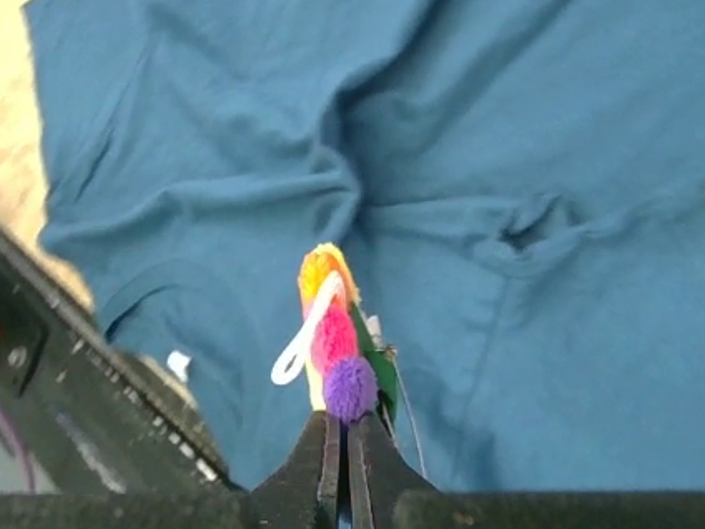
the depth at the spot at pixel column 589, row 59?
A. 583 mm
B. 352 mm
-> B. 352 mm
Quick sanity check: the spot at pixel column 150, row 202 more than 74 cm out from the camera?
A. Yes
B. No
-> B. No
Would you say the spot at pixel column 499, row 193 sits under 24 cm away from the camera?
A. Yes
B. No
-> B. No
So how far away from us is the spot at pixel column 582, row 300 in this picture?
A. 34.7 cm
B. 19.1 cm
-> A. 34.7 cm
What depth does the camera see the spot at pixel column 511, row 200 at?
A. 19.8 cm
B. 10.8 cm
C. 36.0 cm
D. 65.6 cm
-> C. 36.0 cm
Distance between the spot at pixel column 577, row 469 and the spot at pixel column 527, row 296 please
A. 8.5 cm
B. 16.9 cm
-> A. 8.5 cm
